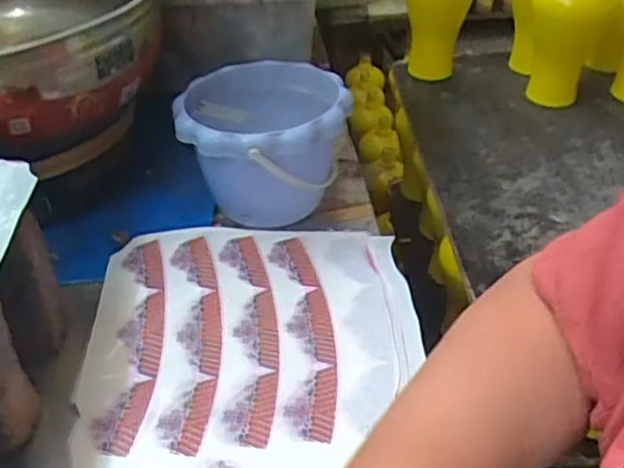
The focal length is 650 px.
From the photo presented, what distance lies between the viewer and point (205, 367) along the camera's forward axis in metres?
0.481

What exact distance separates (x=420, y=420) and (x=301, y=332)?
0.703 ft

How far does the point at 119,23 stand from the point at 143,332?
0.864 feet

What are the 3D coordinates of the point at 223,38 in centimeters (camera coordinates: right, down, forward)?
(-11.0, -24.2, 80.0)

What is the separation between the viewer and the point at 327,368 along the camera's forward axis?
478 millimetres

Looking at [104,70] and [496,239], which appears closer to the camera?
[104,70]

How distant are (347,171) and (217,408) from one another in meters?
0.342

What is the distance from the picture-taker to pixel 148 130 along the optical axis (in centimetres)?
66.2

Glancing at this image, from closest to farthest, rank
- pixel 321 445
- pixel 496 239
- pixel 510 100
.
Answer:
pixel 321 445, pixel 496 239, pixel 510 100

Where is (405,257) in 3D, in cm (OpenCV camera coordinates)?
(16.7, 4.2, 117.6)

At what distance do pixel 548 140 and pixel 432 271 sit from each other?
272mm

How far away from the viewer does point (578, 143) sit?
0.904 meters

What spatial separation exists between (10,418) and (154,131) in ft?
1.148

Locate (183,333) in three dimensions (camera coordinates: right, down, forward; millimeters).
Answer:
(-102, 79, 506)

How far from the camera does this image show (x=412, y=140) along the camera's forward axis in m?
1.067

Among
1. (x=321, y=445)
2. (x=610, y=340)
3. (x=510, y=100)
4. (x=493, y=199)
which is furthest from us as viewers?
(x=510, y=100)

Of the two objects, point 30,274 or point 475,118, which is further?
point 475,118

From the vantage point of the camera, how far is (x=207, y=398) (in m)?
0.456

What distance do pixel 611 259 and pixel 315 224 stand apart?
1.115 feet

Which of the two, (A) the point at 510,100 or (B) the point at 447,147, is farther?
(A) the point at 510,100

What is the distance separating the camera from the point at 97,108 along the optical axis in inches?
21.29

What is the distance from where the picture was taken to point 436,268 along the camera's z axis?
41.05 inches

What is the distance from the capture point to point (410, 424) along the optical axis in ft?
0.987
